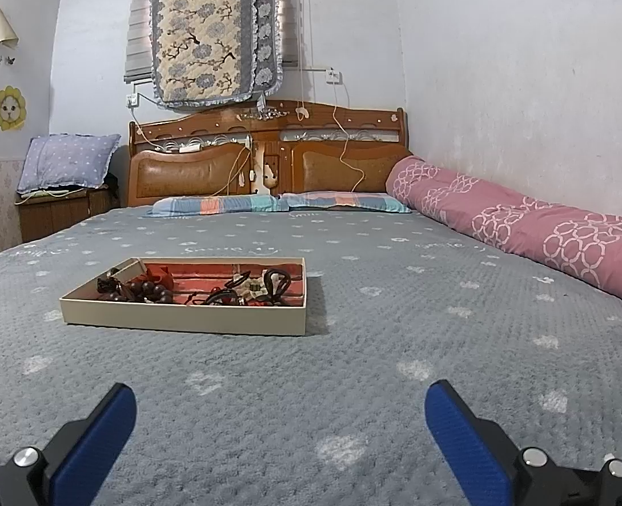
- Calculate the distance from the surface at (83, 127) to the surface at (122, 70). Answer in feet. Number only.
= 1.6
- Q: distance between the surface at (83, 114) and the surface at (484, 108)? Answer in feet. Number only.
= 8.1
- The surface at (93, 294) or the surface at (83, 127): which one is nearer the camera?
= surface at (93, 294)
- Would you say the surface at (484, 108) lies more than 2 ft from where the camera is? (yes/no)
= yes
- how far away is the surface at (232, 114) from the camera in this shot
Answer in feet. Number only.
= 6.8
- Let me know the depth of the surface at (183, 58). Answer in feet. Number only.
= 6.2
